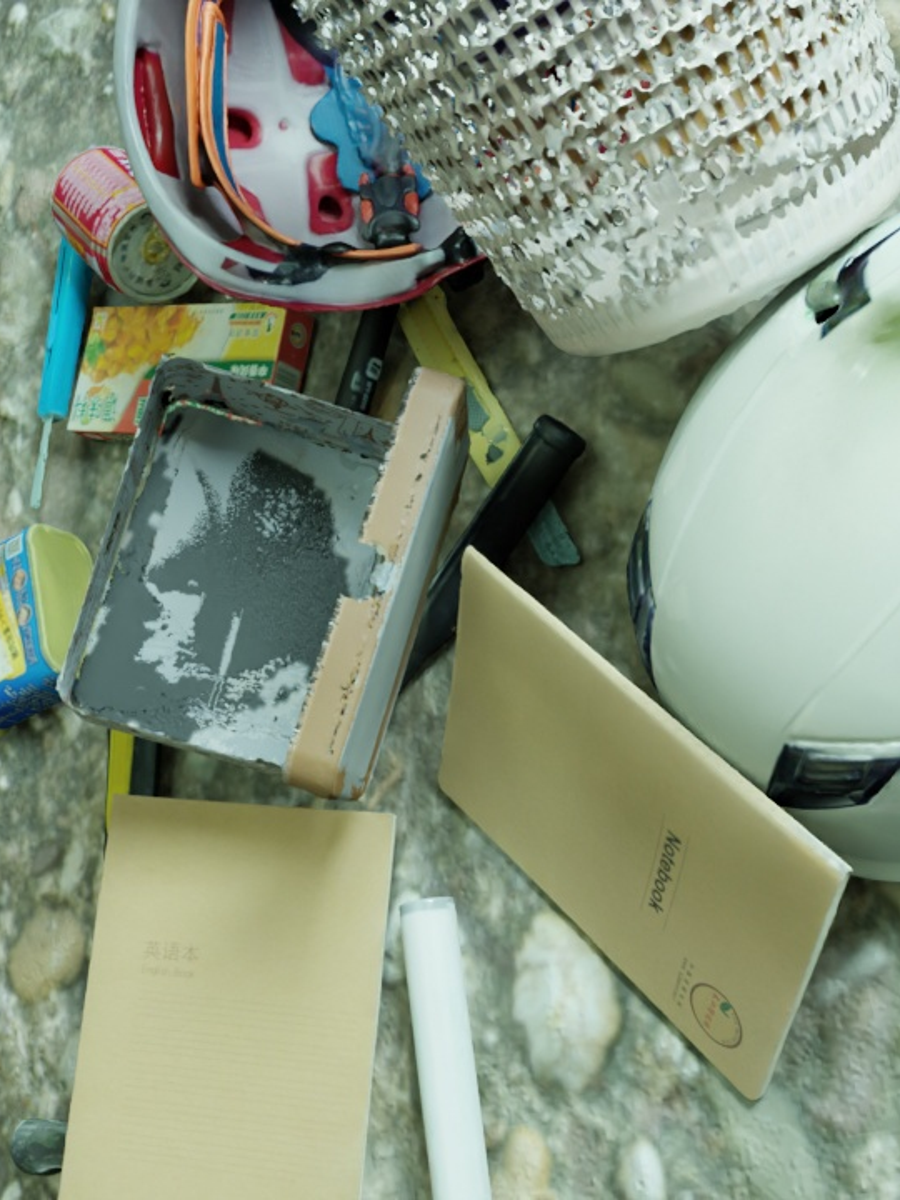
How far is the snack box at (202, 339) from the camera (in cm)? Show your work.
Edges: (77, 374), (306, 366)
Physical size across the view ≈ 13.1 cm
Size in pixels = √((306 − 77)² + (374 − 366)²) = 229 px
Focal length ≈ 1530 px
Depth = focal length × physical size ÷ size in pixels = 1530 × 13.1 ÷ 229 = 87.5 cm
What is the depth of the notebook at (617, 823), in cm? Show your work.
Edges: (468, 552), (760, 1097)
Physical size across the view ≈ 25.2 cm
Size in pixels = √((760 − 468)² + (1097 − 552)²) = 618 px
Depth = focal length × physical size ÷ size in pixels = 1530 × 25.2 ÷ 618 = 62.4 cm
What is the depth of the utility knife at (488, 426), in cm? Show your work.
Edges: (417, 298), (561, 568)
Physical size across the view ≈ 15.2 cm
Size in pixels = √((561 − 417)² + (568 − 298)²) = 306 px
Depth = focal length × physical size ÷ size in pixels = 1530 × 15.2 ÷ 306 = 76.0 cm
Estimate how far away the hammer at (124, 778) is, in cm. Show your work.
Edges: (144, 738), (37, 1178)
Physical size across the view ≈ 24.0 cm
Size in pixels = √((144 − 37)² + (1178 − 738)²) = 453 px
Depth = focal length × physical size ÷ size in pixels = 1530 × 24.0 ÷ 453 = 81.1 cm
